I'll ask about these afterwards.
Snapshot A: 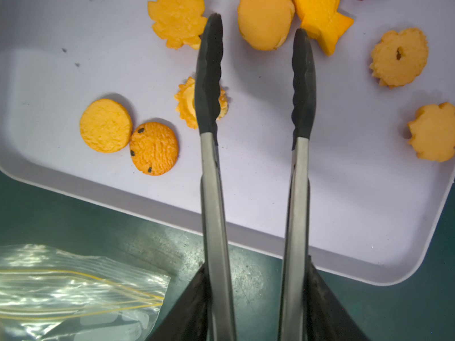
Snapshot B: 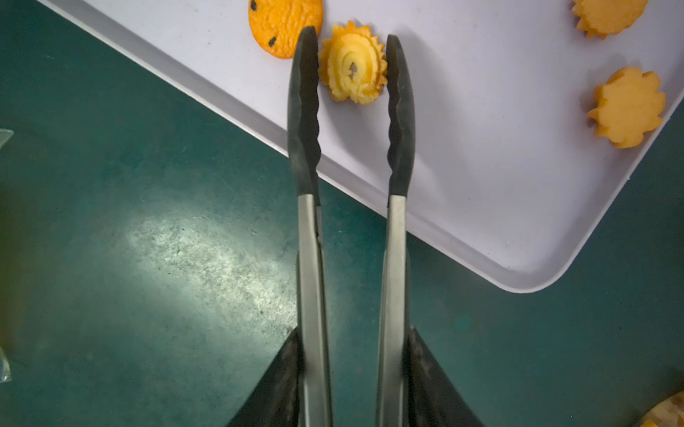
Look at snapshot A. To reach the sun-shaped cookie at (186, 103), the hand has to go left.
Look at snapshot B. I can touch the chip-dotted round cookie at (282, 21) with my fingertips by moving 4 centimeters left, 11 centimeters up and 10 centimeters forward.
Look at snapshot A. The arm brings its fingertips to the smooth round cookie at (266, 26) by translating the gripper 1 centimeter right, 11 centimeters up and 11 centimeters forward.
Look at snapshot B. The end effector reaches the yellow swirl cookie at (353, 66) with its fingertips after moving 0 centimeters right, 9 centimeters up and 9 centimeters forward.
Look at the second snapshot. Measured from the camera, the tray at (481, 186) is 16 centimeters away.
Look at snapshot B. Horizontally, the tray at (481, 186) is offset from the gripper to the right.
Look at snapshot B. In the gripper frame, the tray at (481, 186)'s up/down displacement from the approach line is 3 centimeters up.
